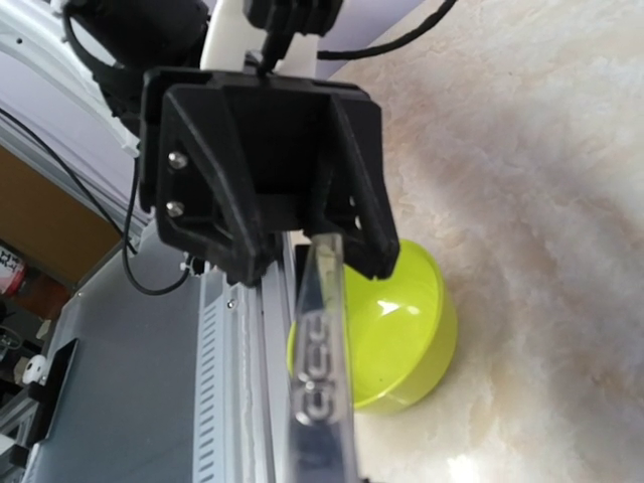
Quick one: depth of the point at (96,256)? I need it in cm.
Roughly 159.6 cm.
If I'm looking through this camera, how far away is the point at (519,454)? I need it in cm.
Approximately 23.7 cm.
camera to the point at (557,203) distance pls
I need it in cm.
The camera is 30.9 cm from the point at (557,203).
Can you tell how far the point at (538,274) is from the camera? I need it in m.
Close to 0.291 m.
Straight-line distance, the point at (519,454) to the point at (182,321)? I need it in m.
I'd say 0.398 m.
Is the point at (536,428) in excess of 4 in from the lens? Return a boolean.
True
